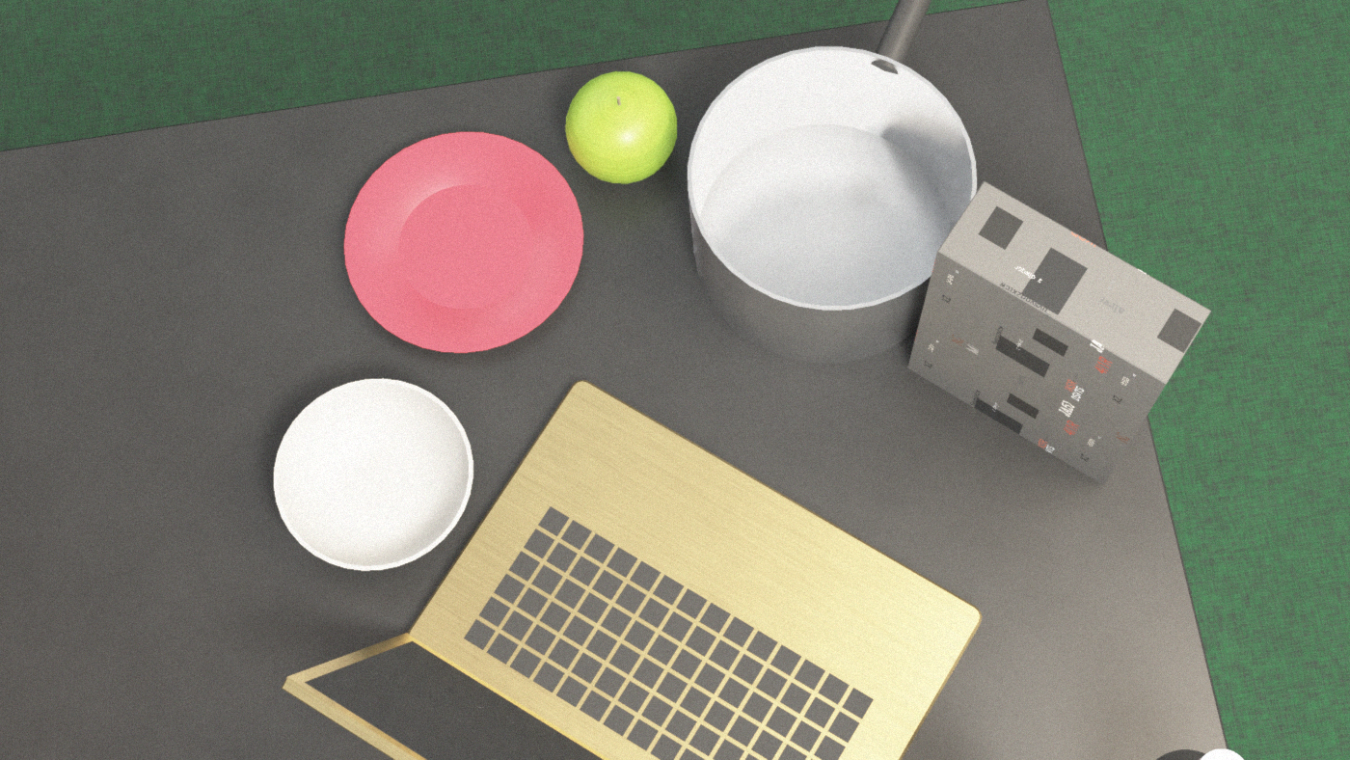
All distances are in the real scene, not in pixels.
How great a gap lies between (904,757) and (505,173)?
0.519 metres

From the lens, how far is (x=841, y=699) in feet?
4.700

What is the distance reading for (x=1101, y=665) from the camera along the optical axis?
144.9 centimetres

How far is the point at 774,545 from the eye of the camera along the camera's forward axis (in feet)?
4.821

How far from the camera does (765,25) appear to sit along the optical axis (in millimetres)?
2500

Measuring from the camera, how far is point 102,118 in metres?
2.477

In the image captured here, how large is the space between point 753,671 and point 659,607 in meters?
0.079

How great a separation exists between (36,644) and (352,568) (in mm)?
236

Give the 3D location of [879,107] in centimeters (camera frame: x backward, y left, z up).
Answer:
(-154.1, -15.1, 20.0)

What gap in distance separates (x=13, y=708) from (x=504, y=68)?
122.1 cm

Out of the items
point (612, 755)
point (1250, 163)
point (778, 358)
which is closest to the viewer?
point (612, 755)

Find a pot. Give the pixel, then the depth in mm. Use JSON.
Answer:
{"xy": [827, 196], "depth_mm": 1565}

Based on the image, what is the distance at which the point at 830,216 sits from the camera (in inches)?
61.40

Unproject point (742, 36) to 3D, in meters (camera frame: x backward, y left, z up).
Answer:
(-2.496, -0.080, 0.409)

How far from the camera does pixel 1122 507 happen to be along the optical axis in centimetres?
148.6

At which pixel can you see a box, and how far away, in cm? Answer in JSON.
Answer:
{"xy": [1049, 332], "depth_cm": 132.0}

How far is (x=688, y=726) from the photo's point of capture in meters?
1.428

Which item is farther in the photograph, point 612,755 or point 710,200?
point 710,200

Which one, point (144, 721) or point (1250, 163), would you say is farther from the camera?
point (1250, 163)
